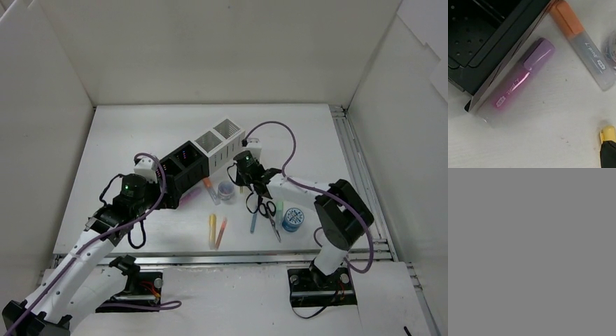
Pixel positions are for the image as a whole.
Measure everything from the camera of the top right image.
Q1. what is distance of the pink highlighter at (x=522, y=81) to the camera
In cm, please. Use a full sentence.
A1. Measured from the camera, the pink highlighter at (x=522, y=81) is 30.2 centimetres away.

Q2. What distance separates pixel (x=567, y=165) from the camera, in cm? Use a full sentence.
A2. The estimated depth of pixel (x=567, y=165) from the camera is 30.9 centimetres.

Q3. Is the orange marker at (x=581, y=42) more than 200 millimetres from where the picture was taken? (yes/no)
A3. yes

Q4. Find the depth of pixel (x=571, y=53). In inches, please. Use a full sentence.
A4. Pixel (x=571, y=53) sits 13.2 inches from the camera.

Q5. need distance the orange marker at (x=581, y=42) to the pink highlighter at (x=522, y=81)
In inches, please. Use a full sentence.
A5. The Euclidean distance from the orange marker at (x=581, y=42) to the pink highlighter at (x=522, y=81) measures 3.4 inches.

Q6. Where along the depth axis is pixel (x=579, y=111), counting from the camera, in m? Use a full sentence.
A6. The range from the camera to pixel (x=579, y=111) is 0.325 metres.

